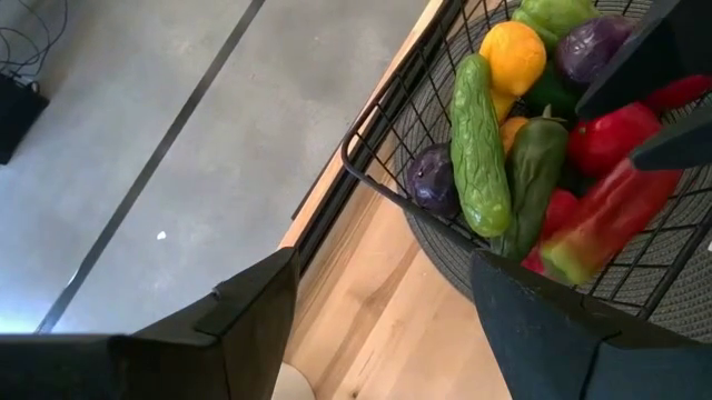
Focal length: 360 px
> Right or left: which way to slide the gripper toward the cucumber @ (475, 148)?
From what I can see, right.
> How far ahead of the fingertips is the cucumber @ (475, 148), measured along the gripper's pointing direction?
Roughly 18.4 cm.
